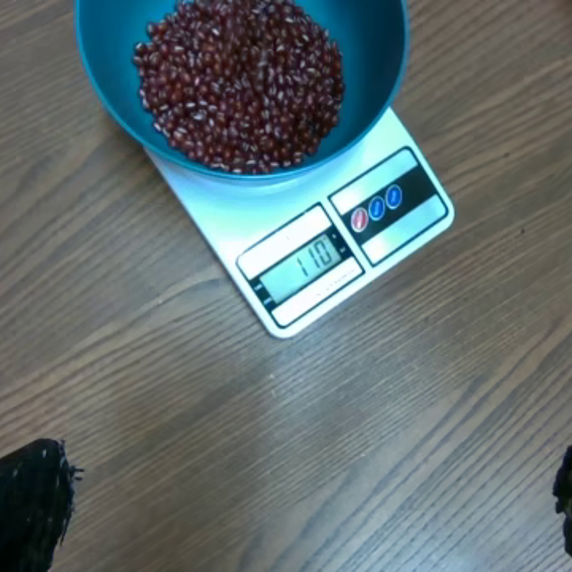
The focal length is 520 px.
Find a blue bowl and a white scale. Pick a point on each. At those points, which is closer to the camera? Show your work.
Blue bowl: pixel (104, 38), depth ≈ 26.8 cm
White scale: pixel (309, 232), depth ≈ 33.4 cm
Depths: 26.8 < 33.4
Closer: blue bowl
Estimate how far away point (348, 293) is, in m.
0.339
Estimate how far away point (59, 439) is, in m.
0.319
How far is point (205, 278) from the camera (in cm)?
34.2
